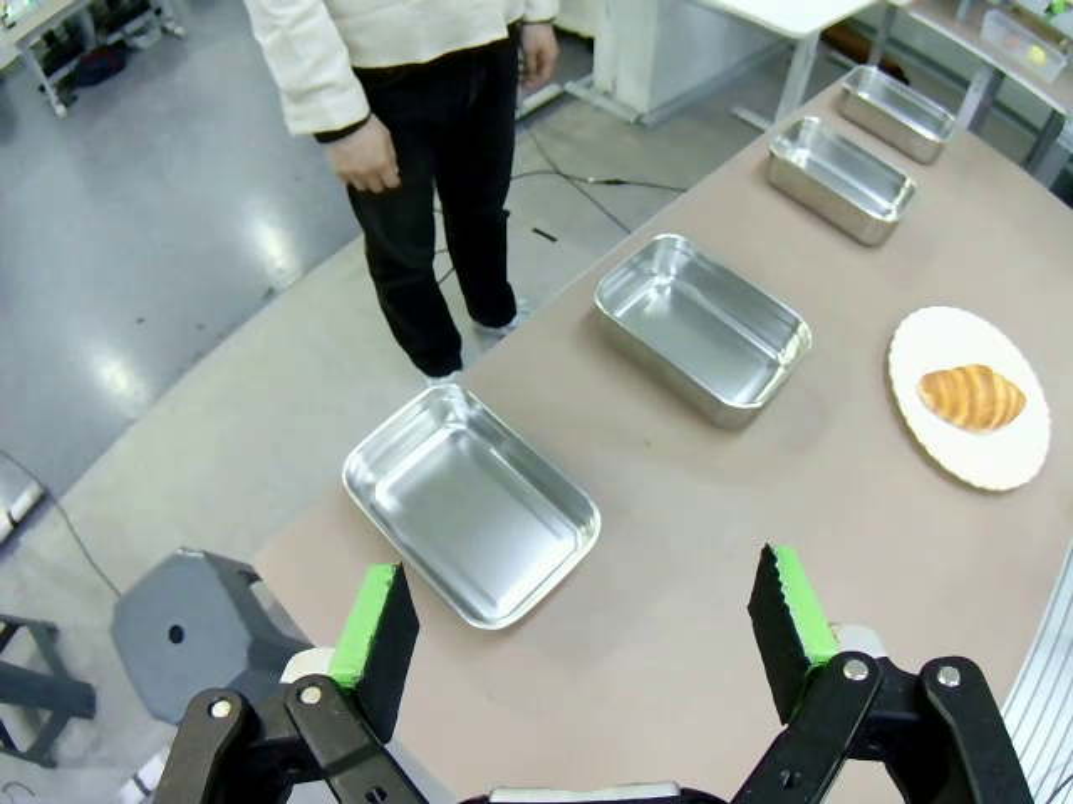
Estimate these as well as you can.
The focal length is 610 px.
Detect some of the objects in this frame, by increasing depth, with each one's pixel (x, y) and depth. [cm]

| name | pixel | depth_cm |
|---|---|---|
| rectangular metal tray | [476, 511] | 49.4 |
| croissant | [971, 397] | 49.9 |
| white plate | [933, 337] | 56.5 |
| rectangular metal tray | [726, 345] | 57.1 |
| rectangular metal tray | [829, 173] | 70.3 |
| rectangular metal tray | [876, 101] | 79.6 |
| gray plastic stool | [195, 623] | 87.1 |

